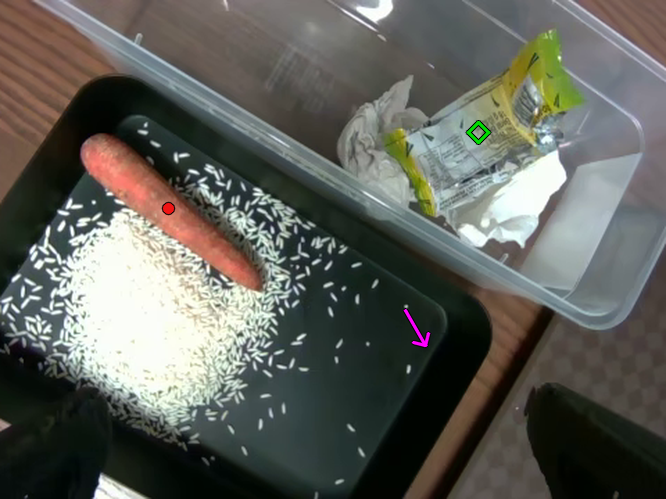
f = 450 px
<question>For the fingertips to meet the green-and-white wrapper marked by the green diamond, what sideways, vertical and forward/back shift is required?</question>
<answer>9.4cm right, 1.9cm up and 19.3cm forward</answer>
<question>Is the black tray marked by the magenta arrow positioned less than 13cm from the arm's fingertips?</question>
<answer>no</answer>
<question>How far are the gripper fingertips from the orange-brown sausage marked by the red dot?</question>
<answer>19.0cm</answer>
